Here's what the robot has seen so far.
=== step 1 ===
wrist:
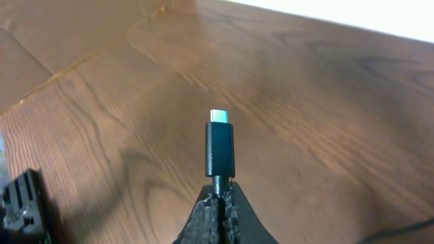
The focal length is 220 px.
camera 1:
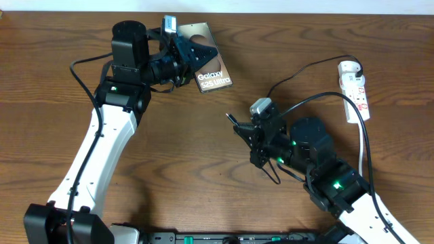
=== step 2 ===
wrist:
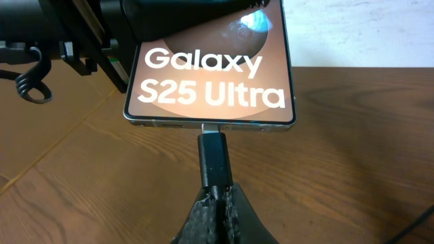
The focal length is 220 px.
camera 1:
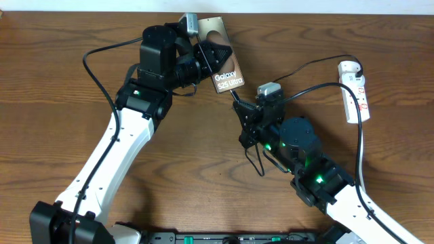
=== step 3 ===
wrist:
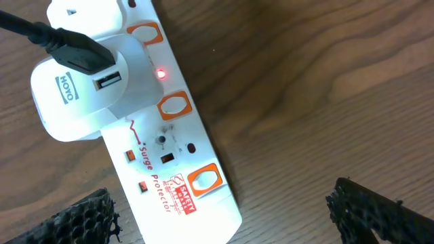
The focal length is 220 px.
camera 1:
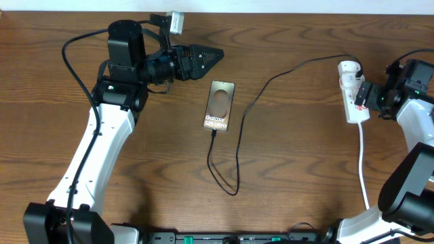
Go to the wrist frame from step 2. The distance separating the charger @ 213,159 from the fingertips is 1.9 centimeters.
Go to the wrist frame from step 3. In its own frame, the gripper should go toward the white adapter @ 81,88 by 6.2 centimeters left and 4.3 centimeters up.
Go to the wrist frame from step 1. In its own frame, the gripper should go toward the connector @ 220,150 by 0.2 centimeters right and 2.2 centimeters up.
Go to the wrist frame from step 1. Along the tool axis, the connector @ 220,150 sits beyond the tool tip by 0.7 centimeters.
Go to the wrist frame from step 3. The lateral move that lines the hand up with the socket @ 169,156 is 2.9 centimeters left.
